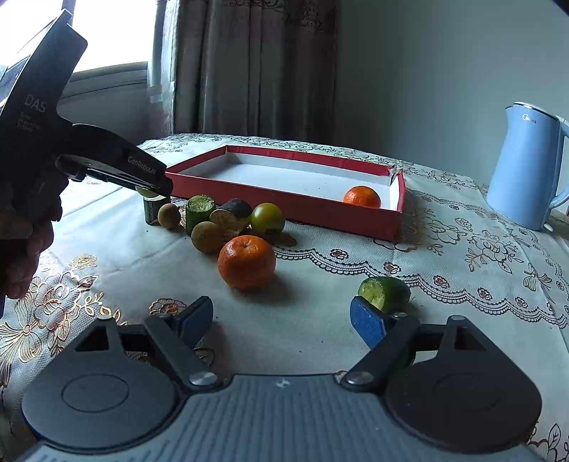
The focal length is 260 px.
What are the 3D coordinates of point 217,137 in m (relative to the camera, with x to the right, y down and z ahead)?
(-0.179, -0.274, 0.689)

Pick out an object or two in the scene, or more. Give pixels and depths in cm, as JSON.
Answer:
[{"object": "bigger orange", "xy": [246, 262], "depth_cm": 18.7}, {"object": "tablecloth", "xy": [445, 255], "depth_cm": 25.1}]

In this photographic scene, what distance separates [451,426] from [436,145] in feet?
3.86

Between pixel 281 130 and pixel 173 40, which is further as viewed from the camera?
pixel 281 130

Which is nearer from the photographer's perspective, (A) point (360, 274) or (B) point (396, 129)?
(A) point (360, 274)

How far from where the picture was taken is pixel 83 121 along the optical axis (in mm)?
705

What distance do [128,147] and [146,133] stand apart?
92.0cm

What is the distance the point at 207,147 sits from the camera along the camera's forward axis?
59.7 cm

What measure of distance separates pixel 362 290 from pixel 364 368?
0.13 metres

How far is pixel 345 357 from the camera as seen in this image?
5.84 inches

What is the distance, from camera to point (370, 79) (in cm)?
106.6

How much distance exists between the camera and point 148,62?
745 millimetres

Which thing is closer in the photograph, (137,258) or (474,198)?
(137,258)

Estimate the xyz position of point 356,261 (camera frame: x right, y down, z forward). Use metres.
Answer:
(0.069, 0.022, 0.238)

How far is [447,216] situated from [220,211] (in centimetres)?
32.1

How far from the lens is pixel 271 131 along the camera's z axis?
3.492 ft

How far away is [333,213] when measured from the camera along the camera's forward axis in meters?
0.27

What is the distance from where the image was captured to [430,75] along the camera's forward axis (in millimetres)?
847
